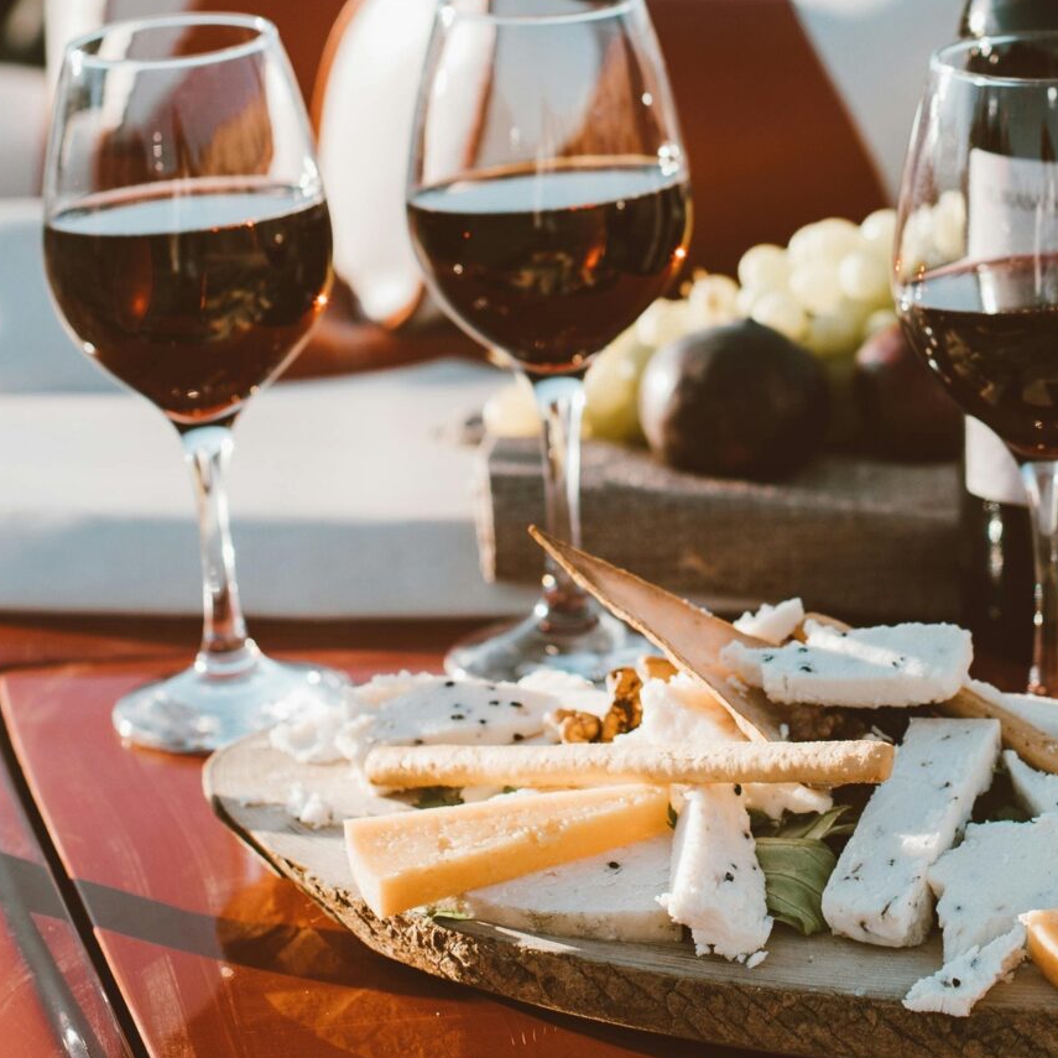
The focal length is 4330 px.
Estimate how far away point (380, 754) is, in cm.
111.8
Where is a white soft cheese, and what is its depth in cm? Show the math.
Pixel: (417, 718)
Edge pixels: (275, 730), (556, 704)
Apparent size = sqrt((556 - 275)^2 + (730 - 704)^2) = 282 px
True size: about 7.5 cm
Depth = focal length * true size / apparent size = 4330 * 7.5 / 282 = 115.2 cm
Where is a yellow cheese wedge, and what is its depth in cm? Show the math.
Pixel: (493, 840)
Edge pixels: (350, 869), (670, 806)
Apparent size = sqrt((670 - 350)^2 + (869 - 806)^2) = 326 px
True size: about 8.1 cm
Depth = focal length * true size / apparent size = 4330 * 8.1 / 326 = 107.6 cm
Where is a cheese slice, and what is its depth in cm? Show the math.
Pixel: (641, 765)
Edge pixels: (363, 771), (889, 759)
Apparent size = sqrt((889 - 363)^2 + (771 - 759)^2) = 526 px
True size: about 13.0 cm
Depth = focal length * true size / apparent size = 4330 * 13.0 / 526 = 107.0 cm
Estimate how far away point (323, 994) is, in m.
1.074
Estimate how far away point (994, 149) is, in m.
1.156
